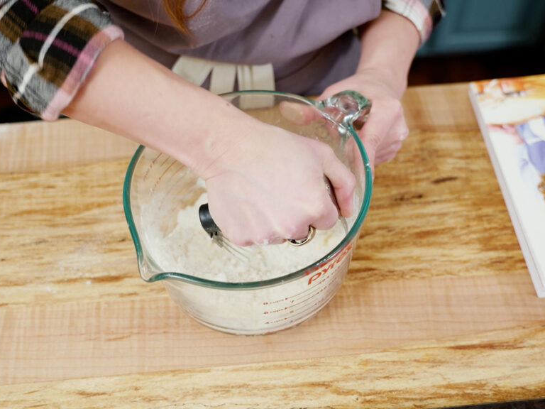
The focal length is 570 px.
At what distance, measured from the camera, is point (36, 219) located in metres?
0.71

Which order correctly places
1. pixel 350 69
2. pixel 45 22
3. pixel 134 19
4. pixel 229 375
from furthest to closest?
pixel 350 69 → pixel 134 19 → pixel 229 375 → pixel 45 22

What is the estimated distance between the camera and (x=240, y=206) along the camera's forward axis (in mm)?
507

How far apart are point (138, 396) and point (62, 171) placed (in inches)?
12.4

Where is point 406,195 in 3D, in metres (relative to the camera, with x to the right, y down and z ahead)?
(0.17, -0.01, 0.72)

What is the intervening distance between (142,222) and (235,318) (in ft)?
0.45

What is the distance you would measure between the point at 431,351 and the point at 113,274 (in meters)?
0.36

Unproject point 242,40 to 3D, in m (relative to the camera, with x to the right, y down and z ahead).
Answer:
(-0.04, -0.22, 0.76)

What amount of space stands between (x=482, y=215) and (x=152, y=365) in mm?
427

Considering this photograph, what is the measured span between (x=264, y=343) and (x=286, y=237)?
16cm

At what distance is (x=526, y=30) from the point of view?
5.49 ft

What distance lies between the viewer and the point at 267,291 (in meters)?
0.52

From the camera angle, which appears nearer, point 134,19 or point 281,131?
point 281,131

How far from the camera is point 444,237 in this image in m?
0.69

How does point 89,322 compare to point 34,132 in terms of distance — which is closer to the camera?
point 89,322

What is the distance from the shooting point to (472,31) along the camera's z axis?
5.47 feet

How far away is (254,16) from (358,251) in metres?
0.31

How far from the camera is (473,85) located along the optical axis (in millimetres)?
799

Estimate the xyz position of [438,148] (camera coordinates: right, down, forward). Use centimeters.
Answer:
(22, -8, 76)

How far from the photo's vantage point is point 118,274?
0.67 metres

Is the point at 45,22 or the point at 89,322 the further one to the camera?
the point at 89,322

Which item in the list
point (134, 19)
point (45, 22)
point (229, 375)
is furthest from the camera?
point (134, 19)

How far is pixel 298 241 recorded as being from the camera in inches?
21.4
